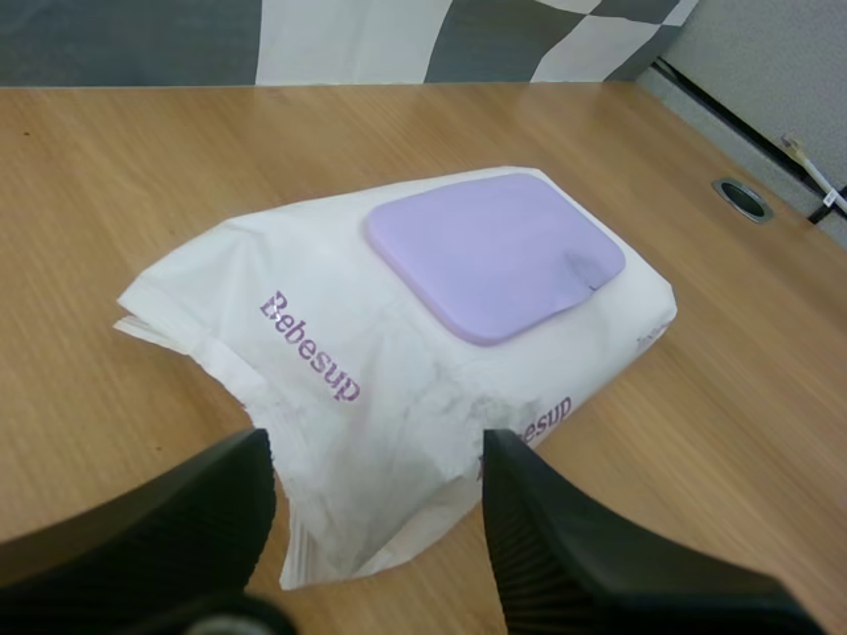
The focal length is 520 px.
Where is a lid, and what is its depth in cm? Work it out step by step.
Location: (498, 250)
Endpoints: (440, 187), (557, 314)
Apparent size = sqrt((557 - 440)**2 + (314 - 187)**2) = 173 px
Real size ~ 6.5 cm
Depth = focal length * real size / apparent size = 520 * 6.5 / 173 = 19.5 cm
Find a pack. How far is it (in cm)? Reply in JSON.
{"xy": [332, 369], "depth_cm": 14.8}
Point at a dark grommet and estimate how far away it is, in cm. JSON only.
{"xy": [743, 199], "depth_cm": 53.0}
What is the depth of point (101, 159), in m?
0.237
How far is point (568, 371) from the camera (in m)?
0.170
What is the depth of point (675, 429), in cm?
27.6
